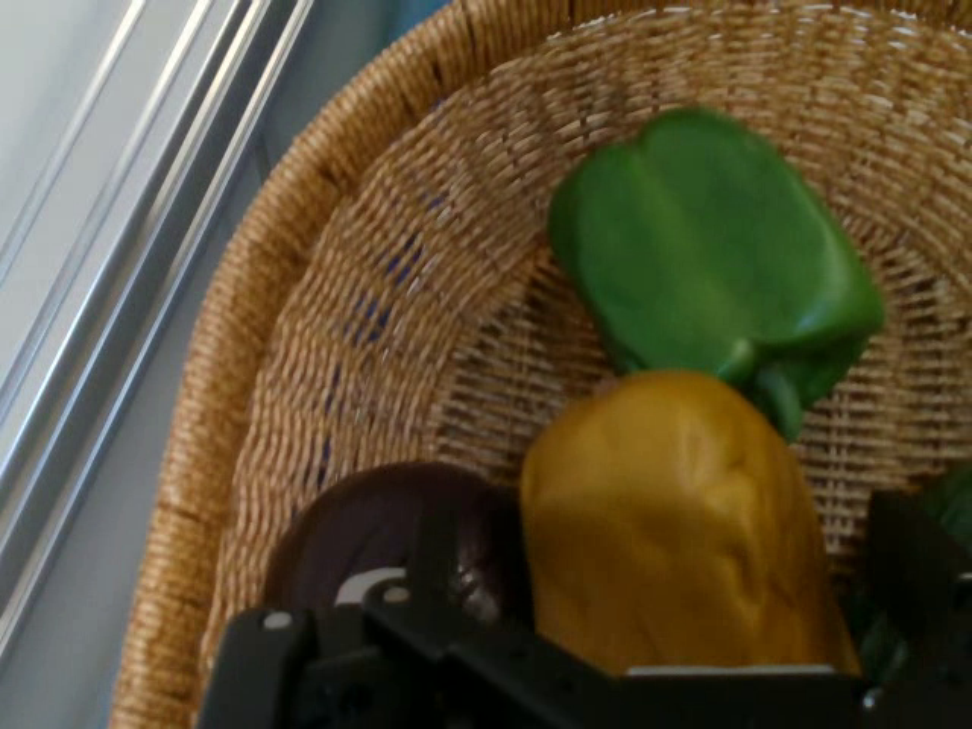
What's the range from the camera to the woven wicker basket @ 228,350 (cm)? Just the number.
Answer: 24.1
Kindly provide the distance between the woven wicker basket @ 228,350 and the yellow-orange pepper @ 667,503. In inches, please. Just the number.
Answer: 4.9
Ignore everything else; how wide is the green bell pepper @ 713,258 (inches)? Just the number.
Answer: 3.4
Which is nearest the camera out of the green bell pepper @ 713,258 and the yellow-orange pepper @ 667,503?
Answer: yellow-orange pepper
